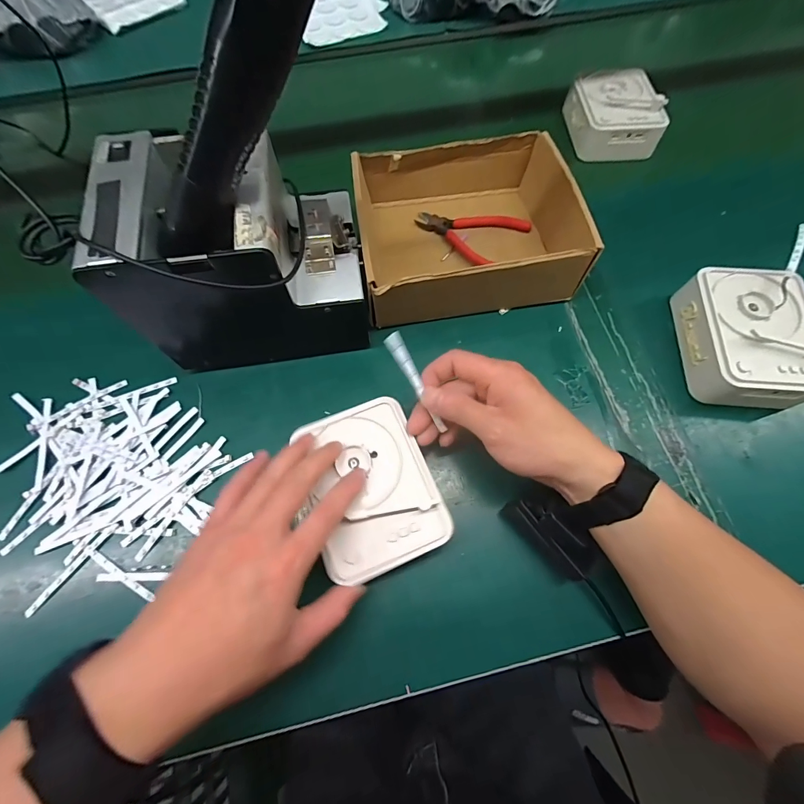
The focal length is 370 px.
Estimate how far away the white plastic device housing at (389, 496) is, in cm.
28.6
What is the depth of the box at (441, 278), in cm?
39.1
